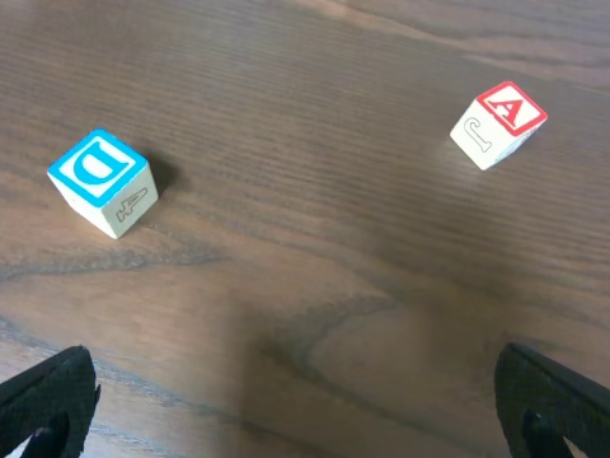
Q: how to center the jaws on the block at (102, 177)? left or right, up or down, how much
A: 7.6 centimeters left, then 2.1 centimeters up.
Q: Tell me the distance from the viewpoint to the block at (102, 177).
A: Approx. 16.6 centimeters.
